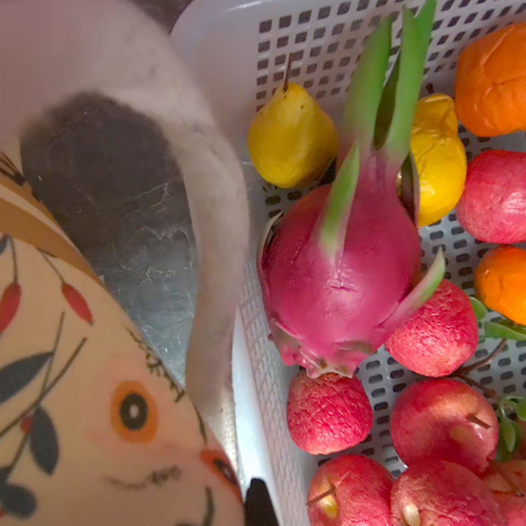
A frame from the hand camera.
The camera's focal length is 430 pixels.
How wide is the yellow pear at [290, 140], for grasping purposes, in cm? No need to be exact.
Roughly 5 cm
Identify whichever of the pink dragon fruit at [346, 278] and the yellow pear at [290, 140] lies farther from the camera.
The yellow pear
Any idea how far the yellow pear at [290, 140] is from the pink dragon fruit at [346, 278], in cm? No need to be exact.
Roughly 8 cm
